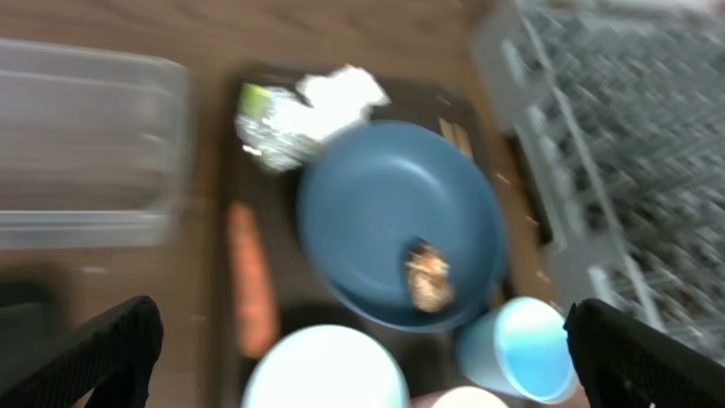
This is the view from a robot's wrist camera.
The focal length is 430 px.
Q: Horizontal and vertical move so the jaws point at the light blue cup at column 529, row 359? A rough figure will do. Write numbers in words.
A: Fourteen centimetres right; twenty-five centimetres down.
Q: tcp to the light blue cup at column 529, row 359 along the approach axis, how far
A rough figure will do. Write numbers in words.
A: Twenty centimetres.
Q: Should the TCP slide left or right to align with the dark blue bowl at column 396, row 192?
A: Right.
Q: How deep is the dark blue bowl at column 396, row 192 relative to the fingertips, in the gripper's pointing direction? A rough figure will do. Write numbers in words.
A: Thirty-four centimetres.
